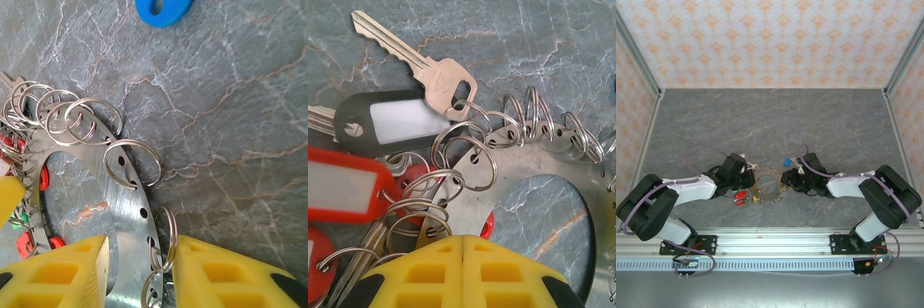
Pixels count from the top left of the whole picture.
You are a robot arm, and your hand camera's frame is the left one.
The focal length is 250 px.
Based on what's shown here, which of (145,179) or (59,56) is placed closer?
(145,179)

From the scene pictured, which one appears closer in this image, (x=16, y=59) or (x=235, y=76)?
(x=235, y=76)

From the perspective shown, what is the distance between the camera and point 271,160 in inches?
2.60

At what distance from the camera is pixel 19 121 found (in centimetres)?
16.5

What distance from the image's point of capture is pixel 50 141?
5.81 inches

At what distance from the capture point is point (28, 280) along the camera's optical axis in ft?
0.20

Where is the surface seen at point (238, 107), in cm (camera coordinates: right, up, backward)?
(2.3, 1.3, -6.9)

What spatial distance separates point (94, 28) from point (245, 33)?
66 millimetres

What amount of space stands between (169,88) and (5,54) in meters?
0.16

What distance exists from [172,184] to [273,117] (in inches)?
1.62

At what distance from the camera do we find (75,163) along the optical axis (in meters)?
0.14

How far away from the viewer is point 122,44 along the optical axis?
0.09 metres

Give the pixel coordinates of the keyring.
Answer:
[119, 180]

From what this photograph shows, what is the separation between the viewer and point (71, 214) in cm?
15.2

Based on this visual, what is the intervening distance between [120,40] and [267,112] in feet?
0.20

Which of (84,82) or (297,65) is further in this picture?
(84,82)

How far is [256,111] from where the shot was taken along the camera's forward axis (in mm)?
66

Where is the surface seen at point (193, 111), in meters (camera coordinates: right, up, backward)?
(0.012, 0.013, -0.079)
